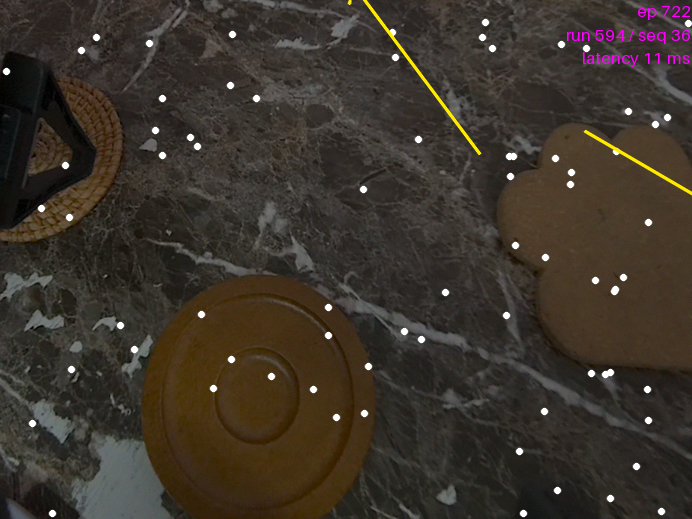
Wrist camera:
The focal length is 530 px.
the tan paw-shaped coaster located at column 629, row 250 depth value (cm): 29
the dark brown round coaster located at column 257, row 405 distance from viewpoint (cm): 25
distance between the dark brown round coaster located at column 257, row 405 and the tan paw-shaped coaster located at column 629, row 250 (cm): 19
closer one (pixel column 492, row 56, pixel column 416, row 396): pixel column 416, row 396
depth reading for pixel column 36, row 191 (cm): 22
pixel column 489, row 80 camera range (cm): 33
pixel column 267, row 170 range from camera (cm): 30
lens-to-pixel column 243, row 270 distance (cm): 28
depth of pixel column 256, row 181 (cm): 30
